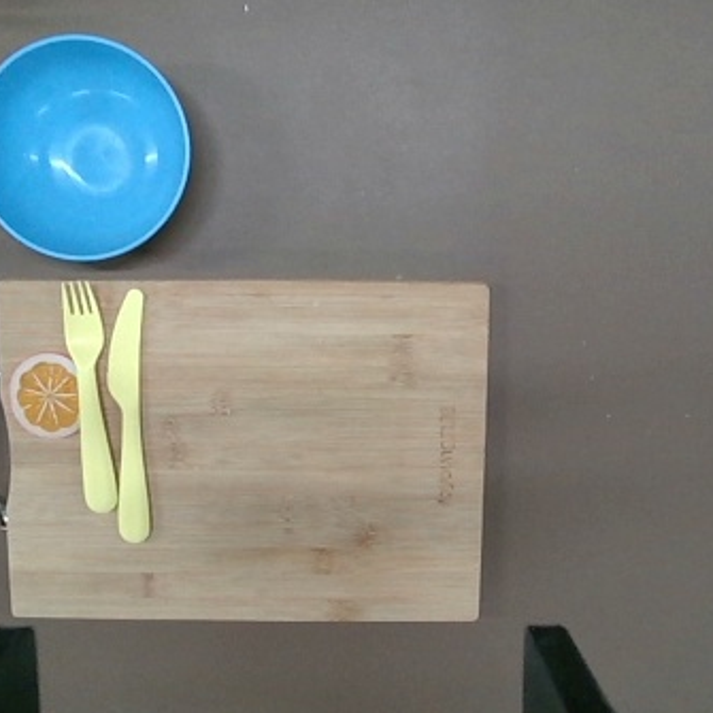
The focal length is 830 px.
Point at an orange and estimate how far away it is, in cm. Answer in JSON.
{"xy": [41, 392], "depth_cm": 55.1}
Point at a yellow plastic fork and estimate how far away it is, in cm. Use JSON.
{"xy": [84, 333], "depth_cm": 54.4}
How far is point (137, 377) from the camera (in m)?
0.551
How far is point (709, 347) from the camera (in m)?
0.565
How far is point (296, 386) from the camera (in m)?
0.554
